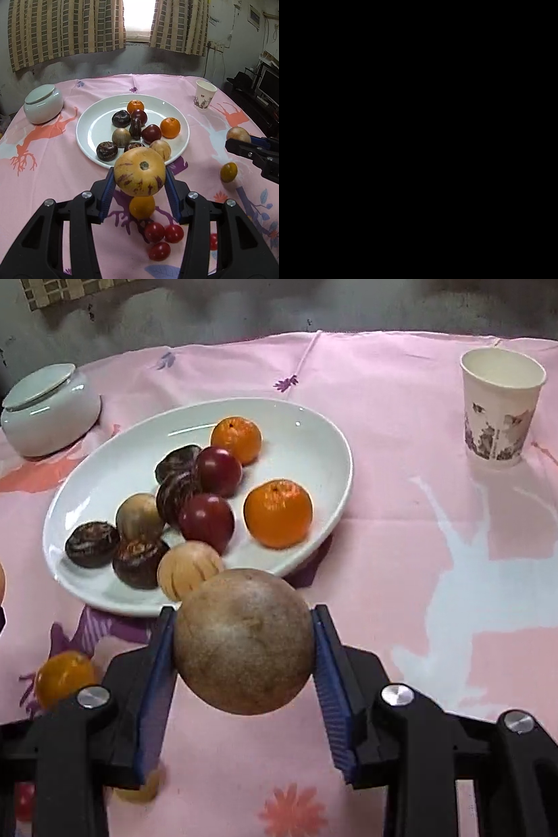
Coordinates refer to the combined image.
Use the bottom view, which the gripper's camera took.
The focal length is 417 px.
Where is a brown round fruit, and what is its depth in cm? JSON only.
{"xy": [244, 640], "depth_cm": 10.0}
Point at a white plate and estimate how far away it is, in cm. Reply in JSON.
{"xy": [320, 449], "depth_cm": 33.9}
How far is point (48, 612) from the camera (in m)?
0.29
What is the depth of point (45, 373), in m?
0.47
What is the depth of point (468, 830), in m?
0.13
